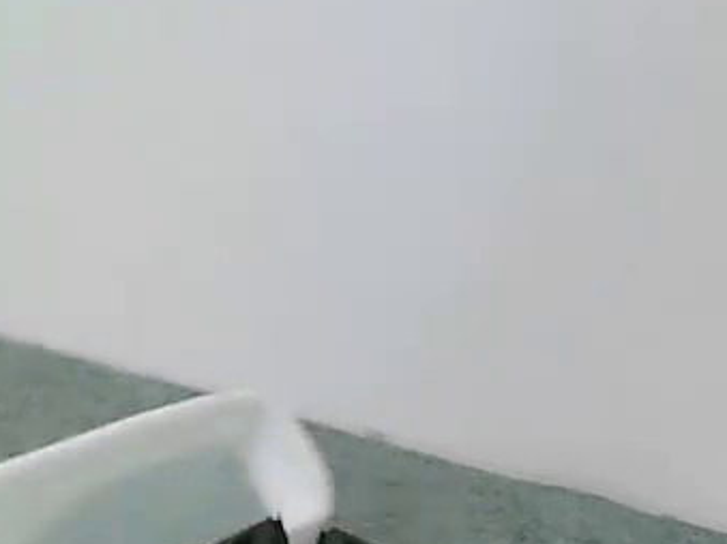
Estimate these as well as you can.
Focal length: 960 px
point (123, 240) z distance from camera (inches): 19.4
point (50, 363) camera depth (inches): 19.5
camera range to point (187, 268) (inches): 19.3
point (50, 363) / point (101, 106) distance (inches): 5.2
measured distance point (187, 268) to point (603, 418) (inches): 8.8
